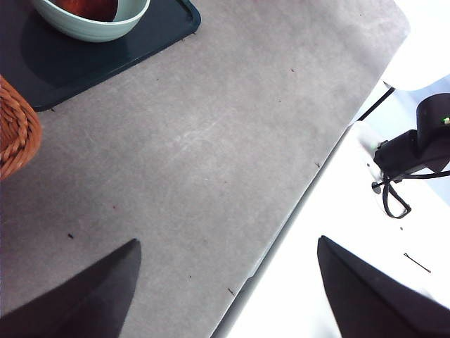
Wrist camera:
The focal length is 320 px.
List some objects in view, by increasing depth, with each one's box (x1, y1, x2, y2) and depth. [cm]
brown wicker basket: [0, 75, 41, 180]; 22.7 cm
dark tray: [0, 0, 200, 111]; 31.5 cm
light green bowl: [32, 0, 150, 42]; 35.5 cm

